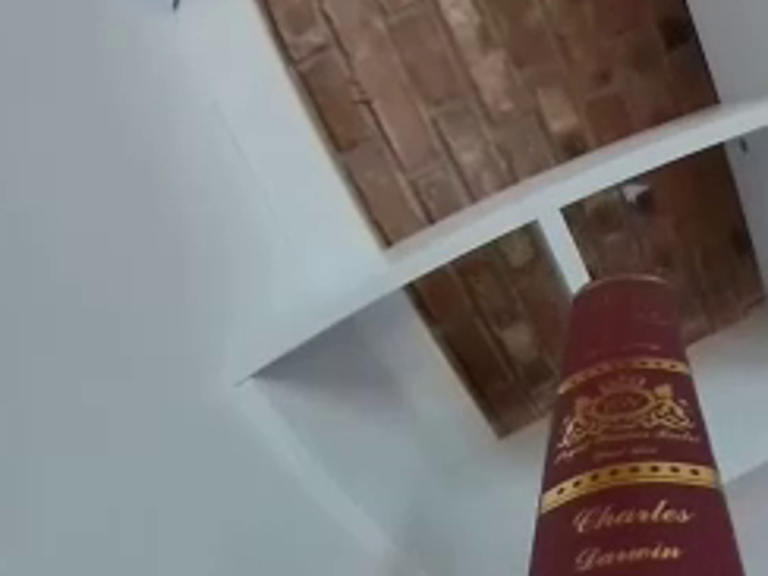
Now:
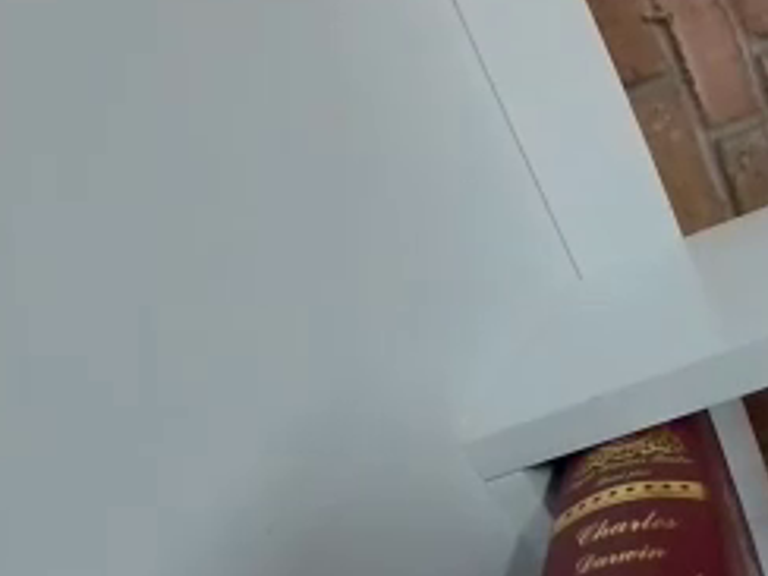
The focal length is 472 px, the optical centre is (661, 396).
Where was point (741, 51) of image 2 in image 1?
[421, 116]
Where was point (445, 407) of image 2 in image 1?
[217, 353]
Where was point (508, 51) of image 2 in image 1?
[257, 144]
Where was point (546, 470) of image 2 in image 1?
[265, 378]
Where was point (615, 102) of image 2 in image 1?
[326, 170]
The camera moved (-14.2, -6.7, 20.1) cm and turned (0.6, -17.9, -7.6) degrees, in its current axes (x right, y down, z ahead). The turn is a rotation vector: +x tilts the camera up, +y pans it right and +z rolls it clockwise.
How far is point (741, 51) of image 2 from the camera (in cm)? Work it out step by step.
In image 1: (421, 116)
Lens distortion: too large to triangulate
Depth by eye ~ 33.6 cm
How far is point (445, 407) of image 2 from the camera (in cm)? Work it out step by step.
In image 1: (217, 353)
Lens distortion: too large to triangulate
Depth by eye ~ 14.6 cm
